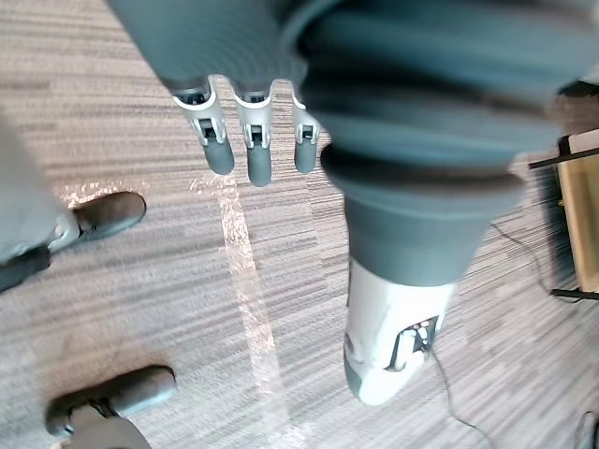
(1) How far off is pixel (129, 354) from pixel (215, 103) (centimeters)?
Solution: 54.8 cm
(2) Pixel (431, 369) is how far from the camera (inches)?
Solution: 33.3 in
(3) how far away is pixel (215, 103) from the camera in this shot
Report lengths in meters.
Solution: 0.132 m
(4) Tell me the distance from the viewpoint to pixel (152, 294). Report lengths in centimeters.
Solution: 53.2 cm
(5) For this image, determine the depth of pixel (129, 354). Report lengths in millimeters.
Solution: 511 mm
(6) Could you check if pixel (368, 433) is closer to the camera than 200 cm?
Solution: yes
